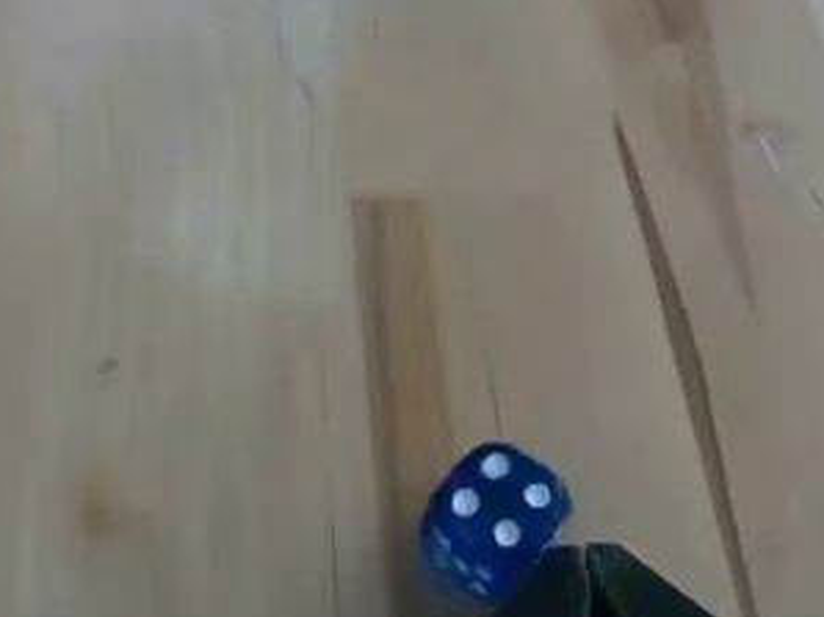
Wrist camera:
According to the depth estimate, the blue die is 10 cm from the camera.
